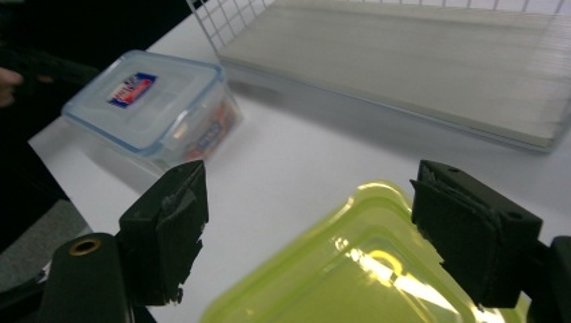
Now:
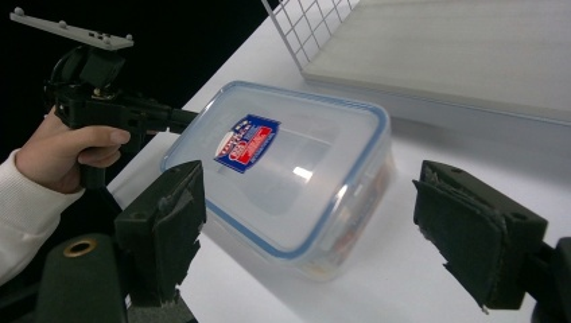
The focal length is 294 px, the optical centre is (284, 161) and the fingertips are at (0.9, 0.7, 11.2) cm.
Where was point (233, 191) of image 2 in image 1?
[116, 120]
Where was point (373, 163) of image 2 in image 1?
[208, 99]
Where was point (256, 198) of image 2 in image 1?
[129, 123]
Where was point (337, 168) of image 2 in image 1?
[184, 101]
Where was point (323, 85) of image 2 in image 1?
[232, 66]
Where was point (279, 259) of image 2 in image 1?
[137, 153]
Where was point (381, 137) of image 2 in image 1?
[216, 84]
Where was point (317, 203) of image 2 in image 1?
[167, 121]
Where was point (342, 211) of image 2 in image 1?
[183, 126]
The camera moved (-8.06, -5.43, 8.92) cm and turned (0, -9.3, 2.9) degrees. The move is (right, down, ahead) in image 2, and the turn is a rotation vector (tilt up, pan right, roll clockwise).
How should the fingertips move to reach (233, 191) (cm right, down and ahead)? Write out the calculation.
Same point in image 1: (116, 120)
Lens distortion: small
With the camera's turn undone = (116, 120) rotated by (0, 9.3, -2.9) degrees = (173, 130)
Disparity in y = 130 − 191 = -61 px
Pixels from centre = 130 − 161 = -31 px
Depth = (focal length × move down − pixels from centre × move ahead) ÷ disparity = (294 × (-5.43) − (-31) × 8.92) ÷ (-61) = (-1596.42 − (-276.52)) ÷ (-61) = -1319.9 ÷ (-61) = 21.6 cm
Right of the camera = (x − centre x) × depth ÷ focal length = (233 − 284) × 21.6 ÷ 294 = -3.7 cm
Down from the camera = (y − centre y) × depth ÷ focal length = (191 − 161) × 21.6 ÷ 294 = 2.2 cm
Offset = (right, down, depth) − fingertips = (-3.7, 2.2, 21.6) − (0.9, 0.7, 11.2) = (-4.6, 1.5, 10.4) cm
Is that point where the fingertips would close? no
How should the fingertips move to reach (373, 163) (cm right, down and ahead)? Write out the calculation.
Same point in image 1: (208, 99)
Lens distortion: small
With the camera's turn undone = (208, 99) rotated by (0, 9.3, -2.9) degrees = (254, 103)
Disparity in x = 254 − 373 = -119 px
Pixels from centre = 254 − 284 = -30 px
Depth = (focal length × move right − pixels from centre × move ahead) ÷ disparity = (294 × (-8.06) − (-30) × 8.92) ÷ (-119) = (-2369.64 − (-267.6)) ÷ (-119) = -2102.04 ÷ (-119) = 17.7 cm
Right of the camera = (x − centre x) × depth ÷ focal length = (373 − 284) × 17.7 ÷ 294 = 5.4 cm
Down from the camera = (y − centre y) × depth ÷ focal length = (163 − 161) × 17.7 ÷ 294 = 0.1 cm
Offset = (right, down, depth) − fingertips = (5.4, 0.1, 17.7) − (0.9, 0.7, 11.2) = (4.5, -0.6, 6.5) cm
Is that point where the fingertips would close? no
